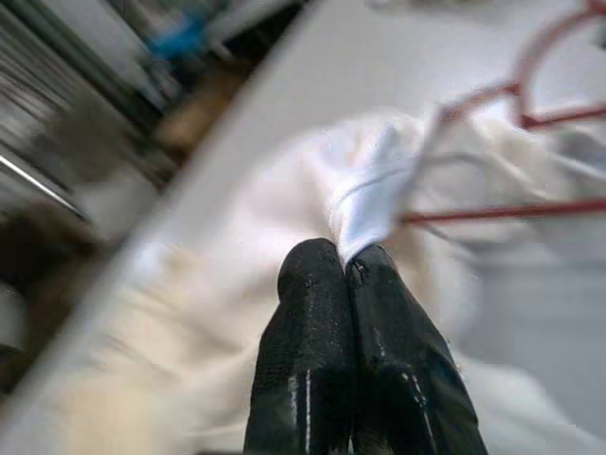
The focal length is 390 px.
Could you estimate how far pixel (332, 280) is from the camera? In cm, please. Roughly is fine. Format: JSON
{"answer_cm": 7}

Could you estimate how far pixel (368, 383) is from the camera? In cm, please. Roughly is fine. Format: JSON
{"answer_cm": 6}

Could you estimate how far pixel (363, 405) is from the camera? In cm, please. Roughly is fine. Format: JSON
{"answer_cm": 6}

Could you estimate how far pixel (394, 288) is from the camera? In cm, please. Roughly is fine. Format: JSON
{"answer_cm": 7}

Could you estimate how far pixel (534, 254) is from the camera? In cm, please. Roughly is fine. Format: JSON
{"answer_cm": 24}

Could you estimate how far pixel (346, 213) is from the camera? In cm, please. Roughly is fine. Format: JSON
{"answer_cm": 9}

